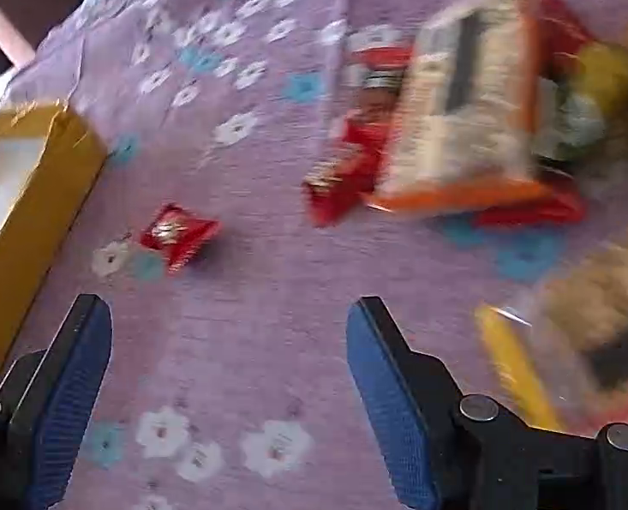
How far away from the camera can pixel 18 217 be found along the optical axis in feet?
0.838

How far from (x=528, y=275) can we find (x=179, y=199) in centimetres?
17.4

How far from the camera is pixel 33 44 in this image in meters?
1.207

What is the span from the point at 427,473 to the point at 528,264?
112 millimetres

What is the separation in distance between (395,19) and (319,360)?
0.587ft

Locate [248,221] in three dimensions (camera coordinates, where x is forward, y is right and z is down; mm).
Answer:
(234, -29, -15)

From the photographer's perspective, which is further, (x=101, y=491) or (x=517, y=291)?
(x=101, y=491)

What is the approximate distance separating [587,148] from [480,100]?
0.041 metres

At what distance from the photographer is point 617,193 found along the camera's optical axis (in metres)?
0.163

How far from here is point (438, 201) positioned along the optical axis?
17.3 cm

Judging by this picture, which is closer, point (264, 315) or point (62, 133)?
point (264, 315)

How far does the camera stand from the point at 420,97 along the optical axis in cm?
19.5

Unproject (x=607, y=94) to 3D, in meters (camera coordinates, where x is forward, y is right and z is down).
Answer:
(0.144, 0.096, -0.046)

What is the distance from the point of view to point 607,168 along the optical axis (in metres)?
0.168

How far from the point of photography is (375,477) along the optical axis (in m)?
0.155

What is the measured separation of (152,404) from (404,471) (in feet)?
0.483

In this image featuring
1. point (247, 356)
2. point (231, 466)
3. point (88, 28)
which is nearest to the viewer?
point (231, 466)

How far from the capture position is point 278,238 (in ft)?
0.725

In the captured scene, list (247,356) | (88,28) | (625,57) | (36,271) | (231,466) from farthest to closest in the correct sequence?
(88,28) > (36,271) > (247,356) > (231,466) > (625,57)

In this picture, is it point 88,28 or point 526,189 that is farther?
point 88,28

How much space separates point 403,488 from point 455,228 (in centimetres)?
12.1

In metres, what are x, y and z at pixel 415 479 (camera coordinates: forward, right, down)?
(0.078, 0.017, 0.036)

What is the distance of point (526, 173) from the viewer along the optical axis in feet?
0.493
